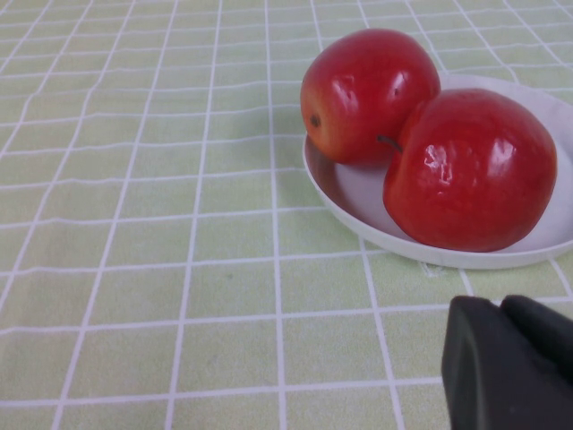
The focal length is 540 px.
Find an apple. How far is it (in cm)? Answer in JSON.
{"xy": [470, 178], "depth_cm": 24.4}
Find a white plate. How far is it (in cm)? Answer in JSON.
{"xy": [346, 188], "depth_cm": 33.3}
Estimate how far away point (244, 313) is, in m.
0.27
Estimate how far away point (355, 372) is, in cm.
24.2
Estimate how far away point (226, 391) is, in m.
0.24
